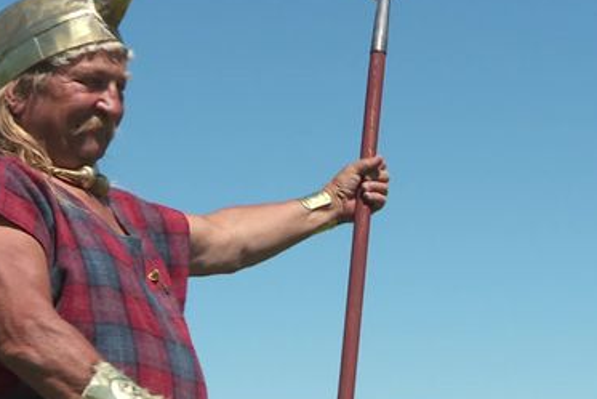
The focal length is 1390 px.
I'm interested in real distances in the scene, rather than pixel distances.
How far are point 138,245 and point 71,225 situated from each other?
0.33m

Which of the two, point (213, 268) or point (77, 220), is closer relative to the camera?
point (77, 220)

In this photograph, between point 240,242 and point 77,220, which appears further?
point 240,242

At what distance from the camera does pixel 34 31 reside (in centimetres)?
334

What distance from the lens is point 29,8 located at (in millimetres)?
3409

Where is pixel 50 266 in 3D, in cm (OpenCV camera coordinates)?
(-54, 15, 306)

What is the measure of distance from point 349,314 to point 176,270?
0.56 meters

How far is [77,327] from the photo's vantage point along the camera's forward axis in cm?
305

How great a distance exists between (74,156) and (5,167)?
0.94 ft

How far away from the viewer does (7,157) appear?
314 centimetres

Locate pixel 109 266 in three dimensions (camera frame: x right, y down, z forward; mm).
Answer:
(-433, 154, 3187)

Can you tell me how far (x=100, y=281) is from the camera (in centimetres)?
313

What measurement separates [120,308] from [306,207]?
1347 mm

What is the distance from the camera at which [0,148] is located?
10.7ft

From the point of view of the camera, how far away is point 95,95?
330cm

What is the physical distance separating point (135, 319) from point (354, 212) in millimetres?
1361

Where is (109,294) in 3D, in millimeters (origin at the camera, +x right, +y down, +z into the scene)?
(-426, 213, 3140)

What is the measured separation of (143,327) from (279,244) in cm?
122

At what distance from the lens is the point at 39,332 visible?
108 inches

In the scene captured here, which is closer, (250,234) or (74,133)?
(74,133)

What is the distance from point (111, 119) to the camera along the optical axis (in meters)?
3.33
